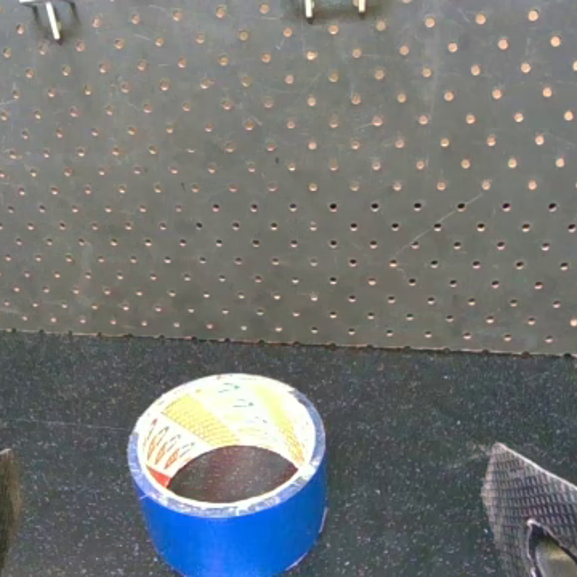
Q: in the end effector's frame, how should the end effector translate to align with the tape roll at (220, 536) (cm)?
left: 1 cm, then down: 11 cm

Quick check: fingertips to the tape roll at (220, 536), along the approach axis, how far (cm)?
7 cm

